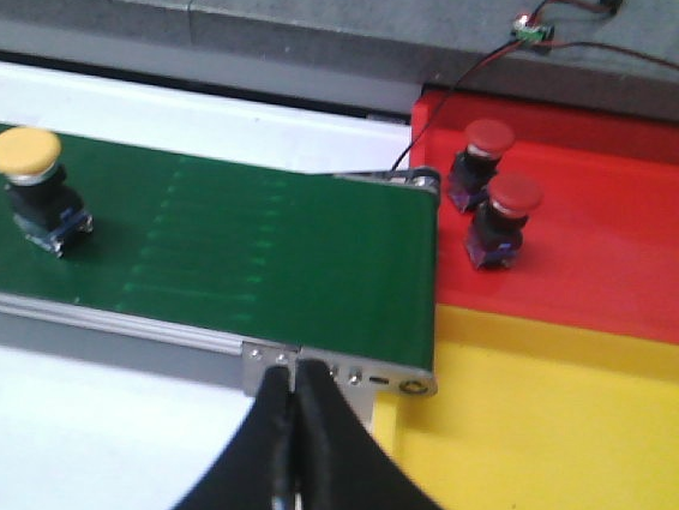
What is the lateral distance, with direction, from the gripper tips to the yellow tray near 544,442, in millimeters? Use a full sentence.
In the left-right direction, the yellow tray near 544,442 is displaced from the claw by 158 millimeters right.
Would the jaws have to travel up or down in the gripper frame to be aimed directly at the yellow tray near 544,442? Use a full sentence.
In the gripper frame, the vertical direction toward the yellow tray near 544,442 is down.
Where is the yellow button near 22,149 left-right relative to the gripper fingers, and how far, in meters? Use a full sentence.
The lateral offset of the yellow button near 22,149 from the gripper fingertips is 0.154 meters left.
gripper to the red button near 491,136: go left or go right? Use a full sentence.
The side of the gripper that the red button near 491,136 is on is the right.
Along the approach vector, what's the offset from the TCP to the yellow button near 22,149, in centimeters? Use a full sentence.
The yellow button near 22,149 lies ahead of the gripper tips, along the gripper axis, by 23.0 centimeters.
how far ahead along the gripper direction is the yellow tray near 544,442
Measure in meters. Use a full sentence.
The forward distance from the fingertips along the approach axis to the yellow tray near 544,442 is 0.218 meters.
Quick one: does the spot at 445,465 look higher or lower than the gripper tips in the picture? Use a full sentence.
In the picture, the spot at 445,465 appears lower than the gripper tips.
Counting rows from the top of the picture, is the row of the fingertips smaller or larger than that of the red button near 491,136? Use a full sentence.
The row number is larger for the fingertips.
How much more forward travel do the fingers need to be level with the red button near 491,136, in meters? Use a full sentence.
Along where the gripper points, the separation between its tips and the red button near 491,136 is 0.365 meters.
